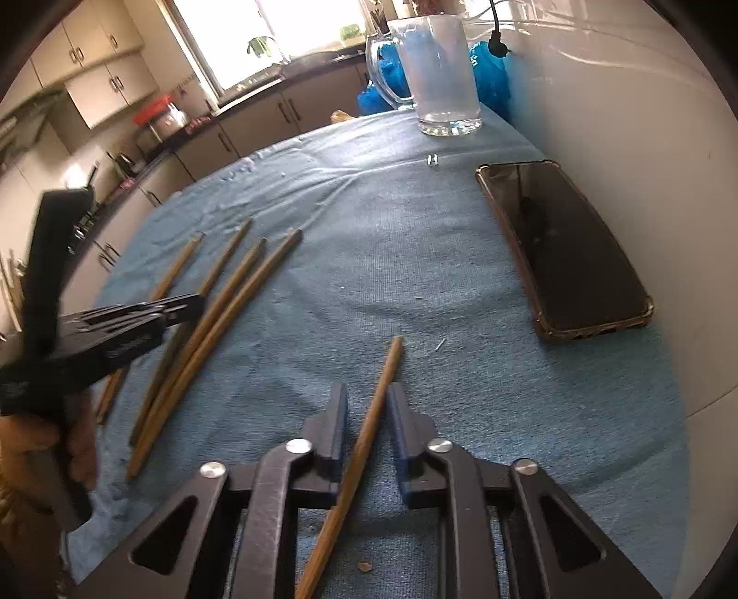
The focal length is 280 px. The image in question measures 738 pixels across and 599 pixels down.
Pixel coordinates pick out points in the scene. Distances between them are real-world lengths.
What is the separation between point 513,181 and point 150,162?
1.82m

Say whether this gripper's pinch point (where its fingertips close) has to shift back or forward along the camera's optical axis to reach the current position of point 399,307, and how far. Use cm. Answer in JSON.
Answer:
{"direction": "forward", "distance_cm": 2.6}

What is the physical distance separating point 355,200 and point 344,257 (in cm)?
6.9

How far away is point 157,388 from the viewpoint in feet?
0.57

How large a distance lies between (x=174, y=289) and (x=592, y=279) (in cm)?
34.5

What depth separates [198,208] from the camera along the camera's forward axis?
35.3 cm

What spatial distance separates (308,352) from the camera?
15.7 centimetres

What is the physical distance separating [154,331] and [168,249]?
0.26 meters

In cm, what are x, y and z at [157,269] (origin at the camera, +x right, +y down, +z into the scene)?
(-26.4, -6.2, 29.0)

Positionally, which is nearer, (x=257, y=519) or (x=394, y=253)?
(x=257, y=519)

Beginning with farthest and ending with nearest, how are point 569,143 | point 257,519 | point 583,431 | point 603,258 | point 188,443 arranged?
1. point 569,143
2. point 188,443
3. point 603,258
4. point 583,431
5. point 257,519

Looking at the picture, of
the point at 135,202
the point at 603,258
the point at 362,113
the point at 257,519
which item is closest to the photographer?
the point at 257,519

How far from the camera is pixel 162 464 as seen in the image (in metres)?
0.14

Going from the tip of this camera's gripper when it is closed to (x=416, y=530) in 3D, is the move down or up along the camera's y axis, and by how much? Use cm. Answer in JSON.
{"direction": "down", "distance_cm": 5.1}

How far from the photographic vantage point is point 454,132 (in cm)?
25.7

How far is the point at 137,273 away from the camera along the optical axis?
1.030 feet

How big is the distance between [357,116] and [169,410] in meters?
1.38

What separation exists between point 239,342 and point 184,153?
5.409ft

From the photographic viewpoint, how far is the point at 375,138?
300 mm

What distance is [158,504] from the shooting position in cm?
12.1

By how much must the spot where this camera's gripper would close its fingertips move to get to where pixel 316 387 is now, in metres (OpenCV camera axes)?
(-0.026, -0.001, 0.014)

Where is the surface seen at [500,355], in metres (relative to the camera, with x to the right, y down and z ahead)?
(0.065, 0.017, 0.124)

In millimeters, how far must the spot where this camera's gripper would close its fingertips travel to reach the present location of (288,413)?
43

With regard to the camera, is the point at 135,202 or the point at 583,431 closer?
the point at 583,431

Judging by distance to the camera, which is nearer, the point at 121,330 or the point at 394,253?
the point at 121,330

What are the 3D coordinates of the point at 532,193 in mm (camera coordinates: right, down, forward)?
(121, -90, 163)

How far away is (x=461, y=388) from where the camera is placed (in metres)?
0.12
